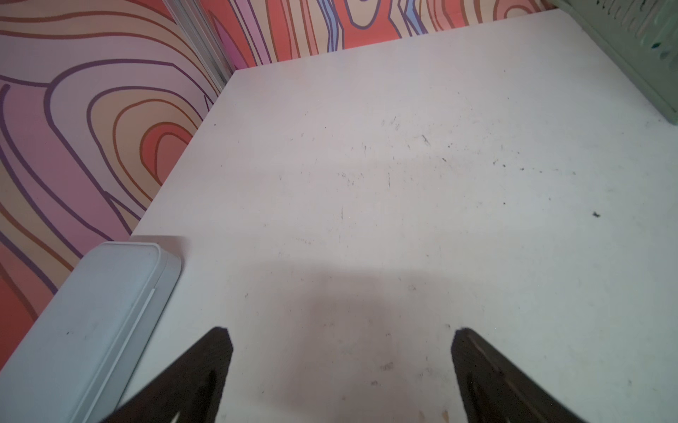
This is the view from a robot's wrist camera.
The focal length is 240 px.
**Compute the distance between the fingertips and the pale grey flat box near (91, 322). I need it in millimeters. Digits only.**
206

